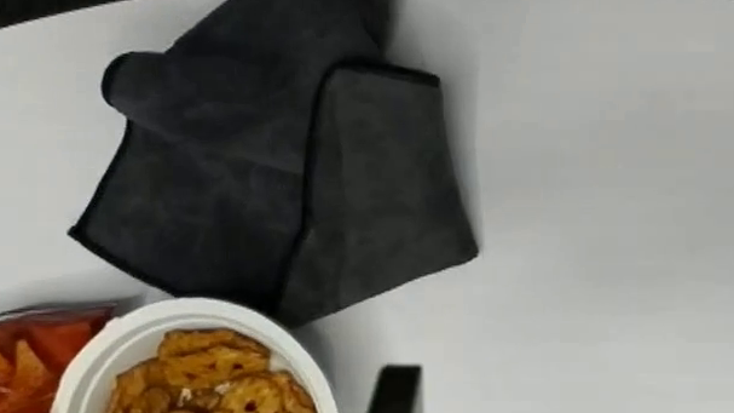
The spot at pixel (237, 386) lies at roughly 50.0 cm from the camera.
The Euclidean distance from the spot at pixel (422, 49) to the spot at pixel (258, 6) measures 9.1 cm.
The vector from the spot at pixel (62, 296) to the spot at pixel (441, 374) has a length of 22.9 cm.
